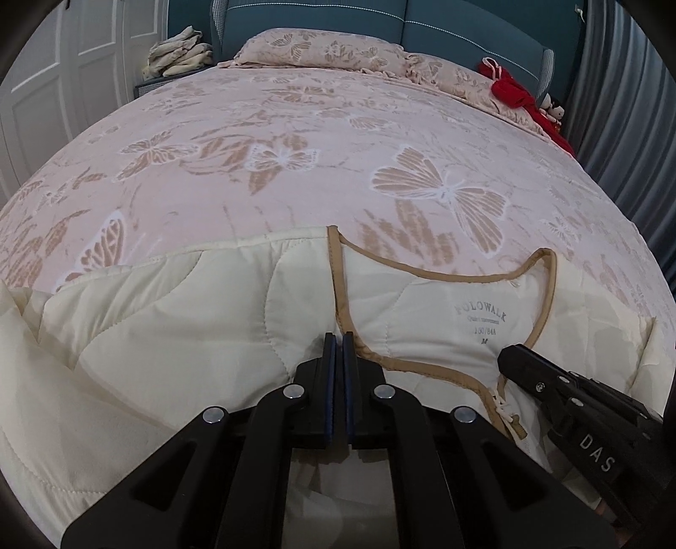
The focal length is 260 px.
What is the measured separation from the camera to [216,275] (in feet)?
0.40

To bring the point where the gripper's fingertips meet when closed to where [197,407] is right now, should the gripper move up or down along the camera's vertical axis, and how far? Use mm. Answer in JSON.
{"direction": "down", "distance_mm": 18}

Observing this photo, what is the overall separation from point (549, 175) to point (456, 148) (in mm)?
298

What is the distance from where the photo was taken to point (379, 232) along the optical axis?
0.530 feet

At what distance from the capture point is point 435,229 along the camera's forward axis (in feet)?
0.57

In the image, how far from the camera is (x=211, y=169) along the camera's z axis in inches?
7.37

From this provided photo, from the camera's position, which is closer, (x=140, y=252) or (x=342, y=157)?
(x=140, y=252)

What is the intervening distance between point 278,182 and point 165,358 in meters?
0.14

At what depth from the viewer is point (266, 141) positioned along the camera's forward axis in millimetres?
230

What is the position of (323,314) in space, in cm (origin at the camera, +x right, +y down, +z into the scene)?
(-0.7, 1.9, 12.1)

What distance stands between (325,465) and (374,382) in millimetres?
38

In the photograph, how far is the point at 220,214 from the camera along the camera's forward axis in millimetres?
153

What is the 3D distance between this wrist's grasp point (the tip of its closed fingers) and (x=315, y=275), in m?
0.04

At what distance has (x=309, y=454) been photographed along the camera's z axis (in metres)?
0.08

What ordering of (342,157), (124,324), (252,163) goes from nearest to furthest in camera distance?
(124,324)
(252,163)
(342,157)

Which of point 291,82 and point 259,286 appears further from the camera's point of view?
point 291,82

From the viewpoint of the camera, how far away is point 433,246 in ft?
0.53

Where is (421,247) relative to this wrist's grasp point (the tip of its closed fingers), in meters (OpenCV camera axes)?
(0.053, -0.052, 0.028)

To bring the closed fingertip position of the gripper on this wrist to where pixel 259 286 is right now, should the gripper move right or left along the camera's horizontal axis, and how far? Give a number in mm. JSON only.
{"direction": "left", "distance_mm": 38}

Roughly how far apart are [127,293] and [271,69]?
2.847 ft

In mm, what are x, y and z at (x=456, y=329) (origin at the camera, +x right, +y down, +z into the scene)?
(61, 28, 123)

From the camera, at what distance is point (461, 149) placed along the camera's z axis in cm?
30.8

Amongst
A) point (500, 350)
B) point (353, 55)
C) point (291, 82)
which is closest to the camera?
point (500, 350)

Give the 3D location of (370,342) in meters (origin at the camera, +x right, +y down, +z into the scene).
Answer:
(0.015, 0.031, 0.116)
